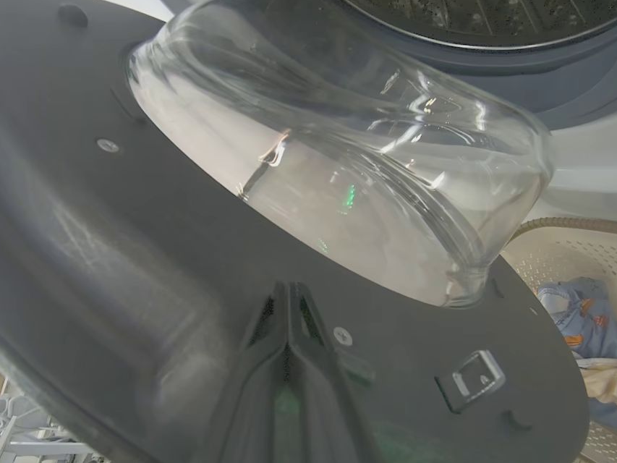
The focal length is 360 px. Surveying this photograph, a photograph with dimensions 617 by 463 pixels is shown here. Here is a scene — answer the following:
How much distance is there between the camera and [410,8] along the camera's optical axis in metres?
0.39

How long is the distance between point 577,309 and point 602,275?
50 mm

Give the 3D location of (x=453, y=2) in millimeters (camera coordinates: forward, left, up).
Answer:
(396, -148, 236)

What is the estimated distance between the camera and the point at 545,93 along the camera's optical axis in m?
0.34

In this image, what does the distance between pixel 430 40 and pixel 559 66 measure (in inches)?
4.79

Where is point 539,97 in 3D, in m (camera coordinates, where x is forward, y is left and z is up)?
(0.347, -0.208, 0.121)

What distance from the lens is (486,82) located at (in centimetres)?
38.1

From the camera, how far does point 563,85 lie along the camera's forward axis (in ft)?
1.10

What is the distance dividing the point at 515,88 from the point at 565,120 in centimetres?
6.2

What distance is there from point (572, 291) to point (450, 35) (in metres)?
0.34

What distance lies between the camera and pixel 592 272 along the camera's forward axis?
0.47 meters

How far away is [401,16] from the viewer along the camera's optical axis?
0.39 m

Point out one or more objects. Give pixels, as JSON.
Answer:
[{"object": "small metal catch", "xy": [469, 380]}, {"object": "drum", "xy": [466, 3]}, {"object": "bulging glass bowl", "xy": [364, 162]}]

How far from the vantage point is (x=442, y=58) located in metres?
0.39

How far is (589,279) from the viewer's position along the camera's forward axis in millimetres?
461
